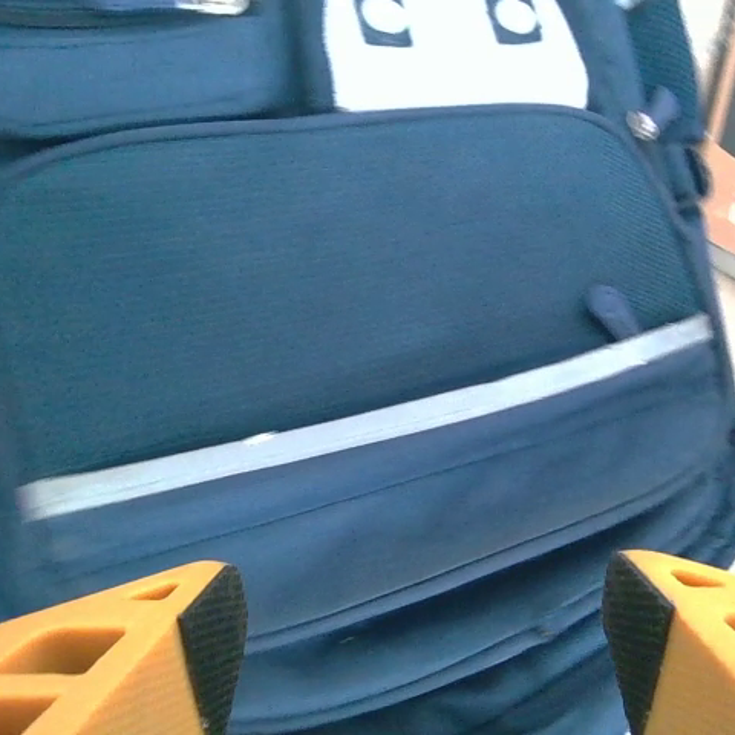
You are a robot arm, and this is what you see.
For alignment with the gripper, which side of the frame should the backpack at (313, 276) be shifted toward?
right

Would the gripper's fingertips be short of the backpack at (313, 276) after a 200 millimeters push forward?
no

